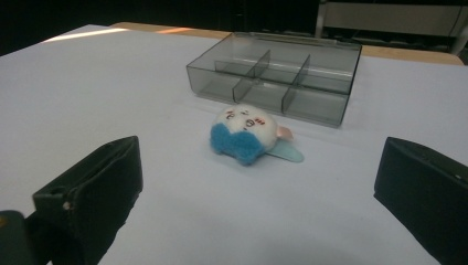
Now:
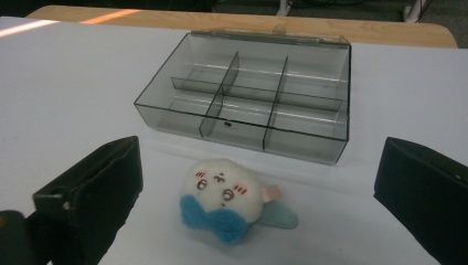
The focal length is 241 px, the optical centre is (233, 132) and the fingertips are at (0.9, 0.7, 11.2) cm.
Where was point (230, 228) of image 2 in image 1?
[248, 145]
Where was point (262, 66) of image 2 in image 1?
[288, 63]
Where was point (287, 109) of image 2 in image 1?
[305, 90]
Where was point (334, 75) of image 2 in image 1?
[347, 71]
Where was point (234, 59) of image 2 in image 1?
[266, 54]
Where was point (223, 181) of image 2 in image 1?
[247, 115]
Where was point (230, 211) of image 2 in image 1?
[249, 133]
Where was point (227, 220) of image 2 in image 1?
[247, 139]
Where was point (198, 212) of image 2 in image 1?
[224, 133]
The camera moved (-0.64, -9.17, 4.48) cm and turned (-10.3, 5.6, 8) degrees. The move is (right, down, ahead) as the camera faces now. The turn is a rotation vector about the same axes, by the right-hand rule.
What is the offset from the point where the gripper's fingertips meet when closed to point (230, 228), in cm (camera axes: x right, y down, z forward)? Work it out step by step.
Match in image 1: (248, 145)
Lens distortion: small
Corrected for the turn = (248, 145) rotated by (10.3, -5.6, -8) degrees = (223, 101)
Parallax in y = 101 - 228 = -127 px
Pixels from centre = 101 - 132 = -31 px
Depth = (focal length * move down - pixels from centre * move ahead) / parallax = (241 * (-9.17) - (-31) * 4.48) / (-127) = (-2209.97 - (-138.88)) / (-127) = -2071.09 / (-127) = 16.3 cm
Right of the camera = (x - centre x) * depth / focal length = (230 - 233) * 16.3 / 241 = -0.2 cm
Down from the camera = (y - centre y) * depth / focal length = (228 - 132) * 16.3 / 241 = 6.5 cm
From the fingertips = (right, down, depth) - fingertips = (-0.2, 6.5, 16.3) - (0.9, 0.7, 11.2) = (-1.1, 5.8, 5.1) cm
If I closed now, would that point be between the fingertips? no
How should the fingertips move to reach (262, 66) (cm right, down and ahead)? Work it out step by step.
Match in image 1: (288, 63)
Lens distortion: small
Corrected for the turn = (288, 63) rotated by (10.3, -5.6, -8) degrees = (253, 9)
Parallax in y = 9 - 66 = -57 px
Pixels from centre = 9 - 132 = -123 px
Depth = (focal length * move down - pixels from centre * move ahead) / parallax = (241 * (-9.17) - (-123) * 4.48) / (-57) = (-2209.97 - (-551.04)) / (-57) = -1658.93 / (-57) = 29.1 cm
Right of the camera = (x - centre x) * depth / focal length = (262 - 233) * 29.1 / 241 = 3.5 cm
Down from the camera = (y - centre y) * depth / focal length = (66 - 132) * 29.1 / 241 = -8.0 cm
From the fingertips = (right, down, depth) - fingertips = (3.5, -8.0, 29.1) - (0.9, 0.7, 11.2) = (2.6, -8.7, 17.9) cm
If I closed now, would that point be between the fingertips? no
